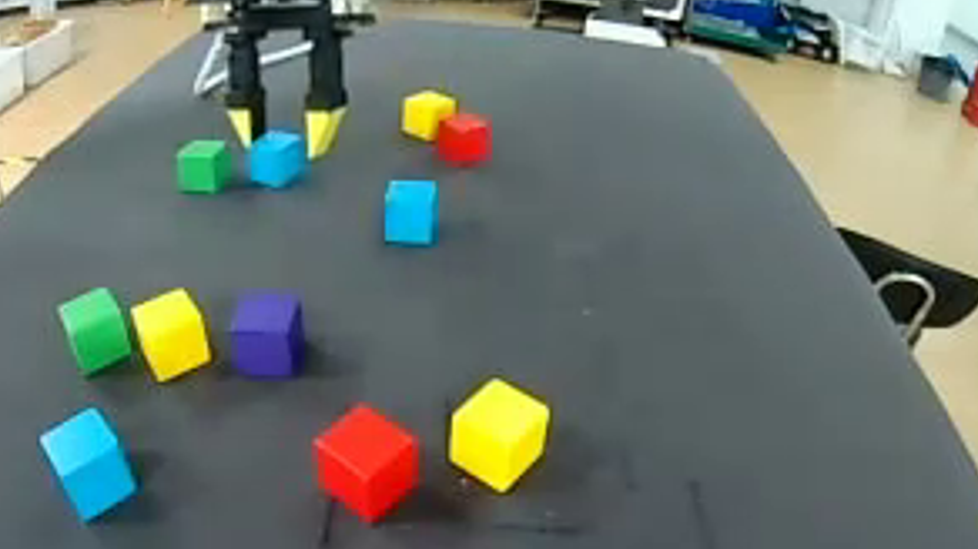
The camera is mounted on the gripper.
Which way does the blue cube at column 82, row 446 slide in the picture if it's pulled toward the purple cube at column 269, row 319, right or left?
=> right
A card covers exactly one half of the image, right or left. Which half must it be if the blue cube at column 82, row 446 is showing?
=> right
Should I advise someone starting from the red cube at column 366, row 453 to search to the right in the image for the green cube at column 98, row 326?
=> no
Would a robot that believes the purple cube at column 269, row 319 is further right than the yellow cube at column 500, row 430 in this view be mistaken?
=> yes
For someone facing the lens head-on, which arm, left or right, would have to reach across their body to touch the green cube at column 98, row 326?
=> left
